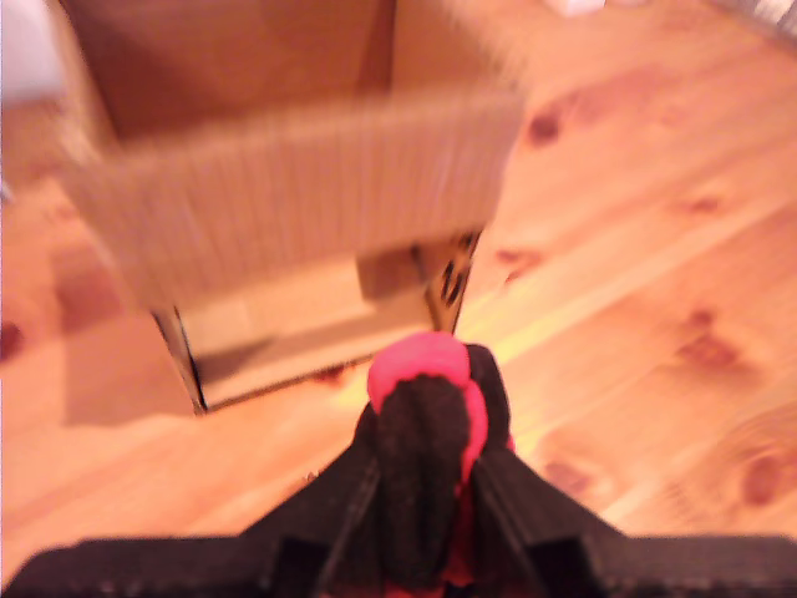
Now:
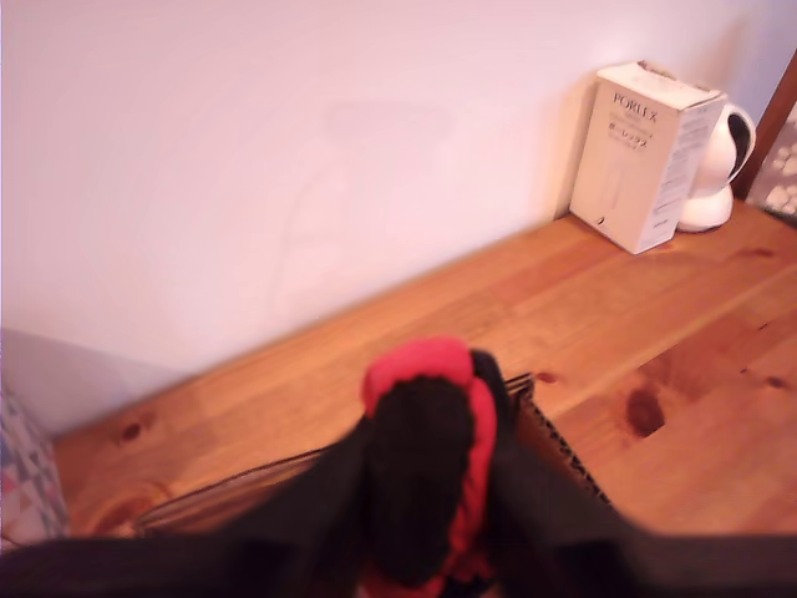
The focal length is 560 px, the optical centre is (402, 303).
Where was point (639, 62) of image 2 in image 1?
out of view
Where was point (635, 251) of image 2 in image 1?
[566, 12]
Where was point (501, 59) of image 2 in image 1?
out of view
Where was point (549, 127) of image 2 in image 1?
out of view
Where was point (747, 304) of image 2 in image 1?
[657, 63]
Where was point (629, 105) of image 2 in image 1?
out of view
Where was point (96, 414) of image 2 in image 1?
[28, 96]
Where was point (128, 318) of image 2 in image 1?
out of view
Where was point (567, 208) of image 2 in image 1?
out of view
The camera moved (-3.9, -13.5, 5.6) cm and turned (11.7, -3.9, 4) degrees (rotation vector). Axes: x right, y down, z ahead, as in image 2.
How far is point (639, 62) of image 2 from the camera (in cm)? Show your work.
Same point in image 1: out of view, so can't triangulate
Depth by eye ≈ 52.0 cm
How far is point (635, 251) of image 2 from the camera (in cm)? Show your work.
Same point in image 1: (566, 12)
Lens distortion: small
Corrected for the turn = (566, 12) rotated by (-11.7, 3.9, -4) degrees = (577, 130)
Shift in y = 130 - 251 = -121 px
Pixels from centre = 130 - 303 = -173 px
Depth = (focal length · move down - pixels from centre · move ahead) / shift = (560 · (-13.5) - (-173) · 5.6) / (-121) = (-7560 - (-968.8)) / (-121) = -6591.2 / (-121) = 54.5 cm
